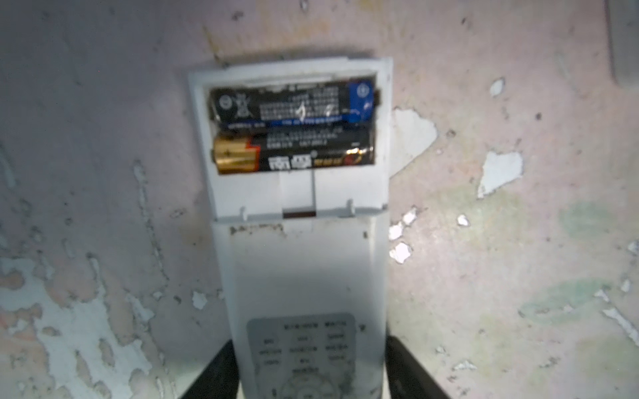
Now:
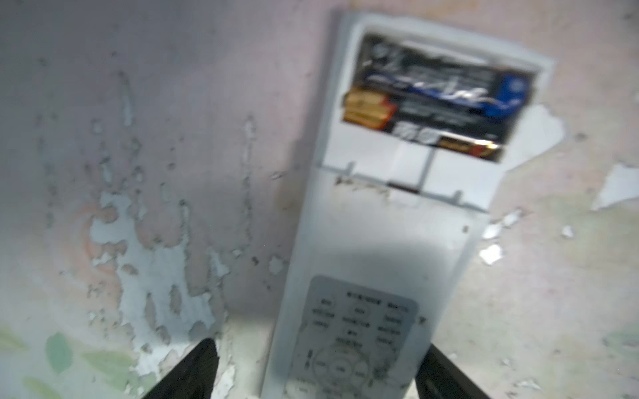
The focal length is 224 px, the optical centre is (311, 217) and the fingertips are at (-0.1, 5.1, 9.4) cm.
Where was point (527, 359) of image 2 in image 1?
[457, 343]
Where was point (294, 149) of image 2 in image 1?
[189, 185]
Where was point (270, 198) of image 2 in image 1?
[177, 236]
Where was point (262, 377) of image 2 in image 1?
out of view
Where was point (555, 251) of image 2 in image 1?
[457, 240]
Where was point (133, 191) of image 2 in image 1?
[35, 252]
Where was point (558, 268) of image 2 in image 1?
[463, 255]
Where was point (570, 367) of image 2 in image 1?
[497, 342]
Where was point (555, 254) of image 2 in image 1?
[457, 242]
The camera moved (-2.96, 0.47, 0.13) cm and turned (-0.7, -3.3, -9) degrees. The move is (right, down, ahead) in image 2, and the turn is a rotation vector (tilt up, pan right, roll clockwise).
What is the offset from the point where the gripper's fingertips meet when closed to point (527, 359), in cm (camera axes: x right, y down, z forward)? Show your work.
In image 1: (457, 343)
Lens distortion: small
Without the rotation = (457, 343) rotated by (0.7, 3.3, 9) degrees = (452, 367)
Parallax in x = 452 - 527 = -75 px
Pixels from centre = 452 - 311 = 141 px
Depth = (focal length * move right - pixels from centre * move ahead) / parallax = (224 * (-2.96) - 141 * 0.13) / (-75) = (-663.04 - 18.33) / (-75) = -681.37 / (-75) = 9.1 cm
Right of the camera ~ 8.9 cm
Down from the camera ~ 5.4 cm
Offset = (right, down, depth) - fingertips = (8.9, 5.4, 9.1) - (-0.1, 5.1, 9.4) = (9.0, 0.3, -0.3) cm
Between the fingers? no
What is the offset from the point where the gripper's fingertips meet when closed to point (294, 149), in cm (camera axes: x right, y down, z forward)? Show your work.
In image 1: (189, 185)
Lens distortion: small
Without the rotation = (189, 185) rotated by (0.7, 3.3, 9) degrees = (211, 166)
Parallax in x = 211 - 294 = -83 px
Pixels from centre = 211 - 311 = -100 px
Depth = (focal length * move right - pixels from centre * move ahead) / parallax = (224 * (-2.96) - (-100) * 0.13) / (-83) = (-663.04 - (-13)) / (-83) = -650.04 / (-83) = 7.8 cm
Right of the camera ~ -0.6 cm
Down from the camera ~ -2.2 cm
Offset = (right, down, depth) - fingertips = (-0.6, -2.2, 7.8) - (-0.1, 5.1, 9.4) = (-0.5, -7.3, -1.6) cm
Between the fingers? no
